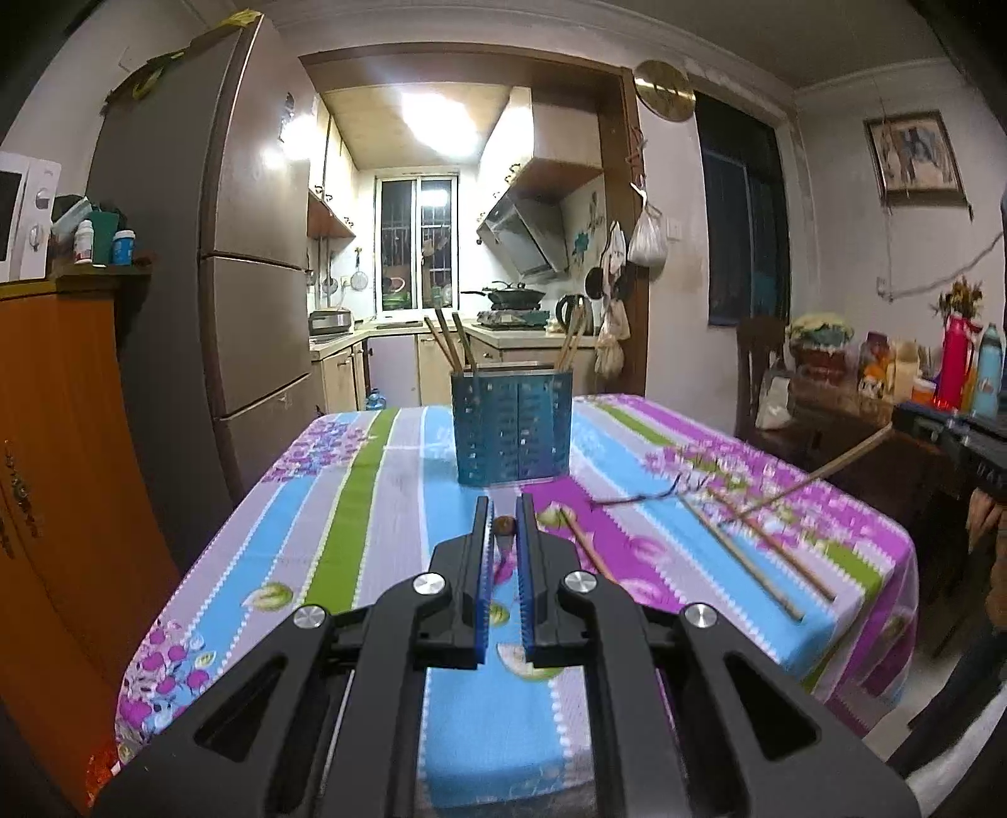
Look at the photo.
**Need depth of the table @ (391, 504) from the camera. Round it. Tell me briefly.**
The table sits about 44 centimeters away.

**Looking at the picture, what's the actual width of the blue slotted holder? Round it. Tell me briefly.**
Looks like 15 centimeters.

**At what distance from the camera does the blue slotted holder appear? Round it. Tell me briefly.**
Estimated at 47 centimeters.

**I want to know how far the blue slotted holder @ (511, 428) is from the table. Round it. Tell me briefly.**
About 17 centimeters, straight-line.

